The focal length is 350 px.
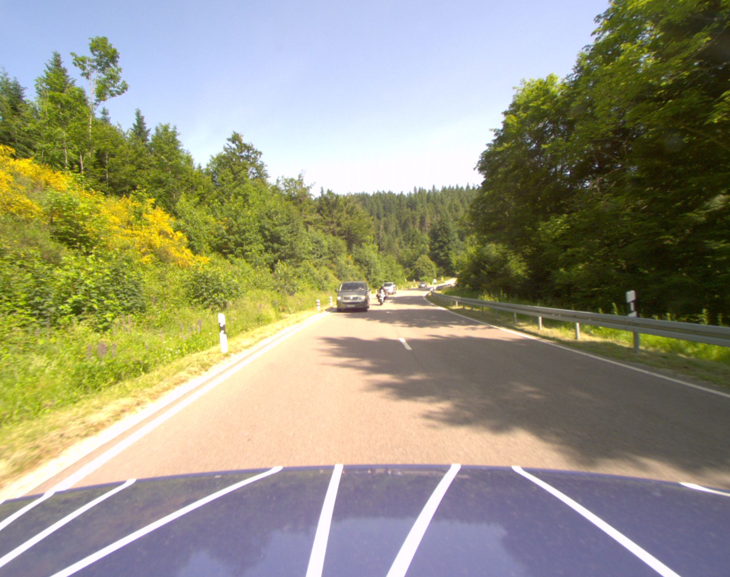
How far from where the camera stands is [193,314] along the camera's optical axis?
44.7 feet

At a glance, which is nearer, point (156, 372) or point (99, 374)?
point (99, 374)

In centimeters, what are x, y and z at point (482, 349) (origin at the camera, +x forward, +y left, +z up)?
(914, -297, -157)

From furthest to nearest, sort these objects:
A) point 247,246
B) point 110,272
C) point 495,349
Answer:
point 247,246 > point 110,272 > point 495,349

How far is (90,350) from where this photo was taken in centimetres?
725

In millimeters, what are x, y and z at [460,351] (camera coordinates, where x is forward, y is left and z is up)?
(8841, -2329, -1579)

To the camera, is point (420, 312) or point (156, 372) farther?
point (420, 312)

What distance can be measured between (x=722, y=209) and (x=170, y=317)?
1773 cm

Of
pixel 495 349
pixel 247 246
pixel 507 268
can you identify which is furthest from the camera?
pixel 507 268

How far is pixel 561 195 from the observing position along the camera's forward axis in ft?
81.3

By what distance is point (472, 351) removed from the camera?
8950 millimetres

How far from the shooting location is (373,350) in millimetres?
9133

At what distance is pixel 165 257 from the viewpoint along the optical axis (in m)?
21.5

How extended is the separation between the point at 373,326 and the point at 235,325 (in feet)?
19.4

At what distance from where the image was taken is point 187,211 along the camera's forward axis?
28919 mm

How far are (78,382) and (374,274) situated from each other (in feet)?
204

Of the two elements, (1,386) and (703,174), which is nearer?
(1,386)

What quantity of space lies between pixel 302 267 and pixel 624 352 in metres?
42.1

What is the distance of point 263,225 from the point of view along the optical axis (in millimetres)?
38180

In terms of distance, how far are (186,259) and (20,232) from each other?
34.8ft

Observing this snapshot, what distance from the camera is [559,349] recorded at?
9.16 m

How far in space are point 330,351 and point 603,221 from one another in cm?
1702

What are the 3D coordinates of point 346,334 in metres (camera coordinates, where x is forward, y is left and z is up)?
(12.08, 0.71, -1.62)
